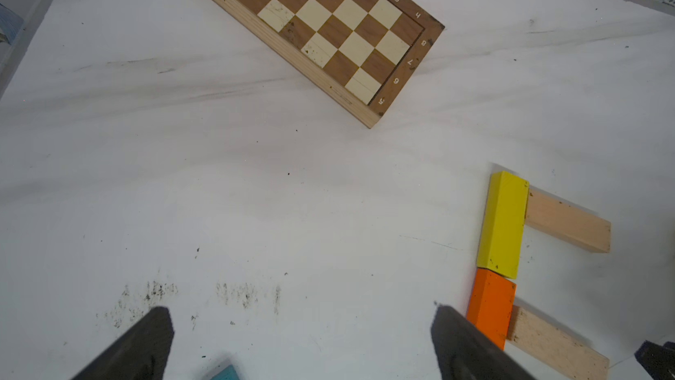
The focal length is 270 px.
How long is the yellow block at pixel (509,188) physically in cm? 8.8 cm
